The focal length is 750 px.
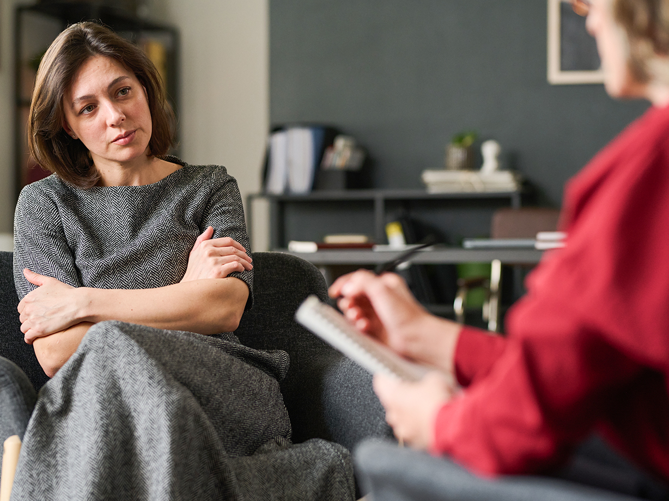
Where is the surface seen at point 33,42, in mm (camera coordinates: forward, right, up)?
(4373, -1772, 1225)

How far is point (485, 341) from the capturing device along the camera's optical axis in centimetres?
90

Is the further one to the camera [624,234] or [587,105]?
[587,105]

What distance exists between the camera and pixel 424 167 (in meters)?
4.41

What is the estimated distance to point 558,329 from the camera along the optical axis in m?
0.60

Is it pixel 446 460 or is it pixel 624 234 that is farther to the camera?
pixel 446 460

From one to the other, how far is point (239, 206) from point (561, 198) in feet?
9.91

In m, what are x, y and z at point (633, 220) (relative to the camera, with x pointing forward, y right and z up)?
(0.58, 0.23, 0.02)

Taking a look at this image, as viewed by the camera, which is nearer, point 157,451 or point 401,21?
point 157,451

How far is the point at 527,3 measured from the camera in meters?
4.23

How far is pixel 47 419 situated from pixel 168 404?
0.76ft

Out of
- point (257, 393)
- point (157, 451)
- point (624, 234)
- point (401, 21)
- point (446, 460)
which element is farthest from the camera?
point (401, 21)

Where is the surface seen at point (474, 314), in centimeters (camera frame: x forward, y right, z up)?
(431, 81, -37)

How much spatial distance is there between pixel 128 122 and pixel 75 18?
326 centimetres

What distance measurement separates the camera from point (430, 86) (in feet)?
14.3

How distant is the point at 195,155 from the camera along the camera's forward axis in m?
5.16

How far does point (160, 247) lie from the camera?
5.09ft

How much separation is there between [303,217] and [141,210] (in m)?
3.02

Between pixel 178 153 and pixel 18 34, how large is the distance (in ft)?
4.05

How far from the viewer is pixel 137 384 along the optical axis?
44.9 inches

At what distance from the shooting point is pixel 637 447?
68cm

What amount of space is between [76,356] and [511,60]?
3594mm

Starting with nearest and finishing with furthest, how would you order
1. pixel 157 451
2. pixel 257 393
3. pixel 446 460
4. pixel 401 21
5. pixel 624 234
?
pixel 624 234 → pixel 446 460 → pixel 157 451 → pixel 257 393 → pixel 401 21
